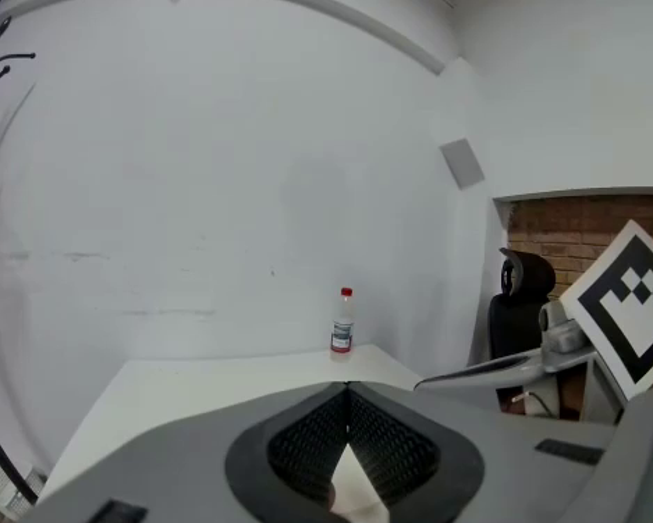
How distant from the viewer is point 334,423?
8.7 cm

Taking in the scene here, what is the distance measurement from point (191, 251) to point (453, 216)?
3.562 ft

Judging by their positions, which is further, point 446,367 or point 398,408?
point 446,367

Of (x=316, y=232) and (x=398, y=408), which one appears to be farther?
(x=316, y=232)

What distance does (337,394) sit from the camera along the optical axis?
0.091 meters

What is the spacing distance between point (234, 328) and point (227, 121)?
62.8 centimetres

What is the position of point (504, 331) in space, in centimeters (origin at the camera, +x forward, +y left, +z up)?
(45.5, -50.1, -19.7)

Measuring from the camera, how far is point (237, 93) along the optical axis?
55.5cm

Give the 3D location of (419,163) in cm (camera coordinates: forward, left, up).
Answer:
(82.7, -40.2, 43.9)

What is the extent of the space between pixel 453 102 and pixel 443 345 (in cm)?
123.8

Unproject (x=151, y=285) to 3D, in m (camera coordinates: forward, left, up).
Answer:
(0.506, 0.496, -0.063)

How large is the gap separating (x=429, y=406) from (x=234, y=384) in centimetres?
53.9

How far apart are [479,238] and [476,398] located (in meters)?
0.986

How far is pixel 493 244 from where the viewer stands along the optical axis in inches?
32.81

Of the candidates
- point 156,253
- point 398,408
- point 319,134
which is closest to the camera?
point 398,408

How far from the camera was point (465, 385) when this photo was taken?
0.104 meters

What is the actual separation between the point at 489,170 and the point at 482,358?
959 millimetres

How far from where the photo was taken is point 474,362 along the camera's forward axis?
85.0cm

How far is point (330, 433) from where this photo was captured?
0.271 feet

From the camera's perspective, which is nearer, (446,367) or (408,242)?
(408,242)

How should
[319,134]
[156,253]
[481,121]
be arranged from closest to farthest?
1. [156,253]
2. [319,134]
3. [481,121]

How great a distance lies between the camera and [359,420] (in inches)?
3.38

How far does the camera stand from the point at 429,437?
0.050 m
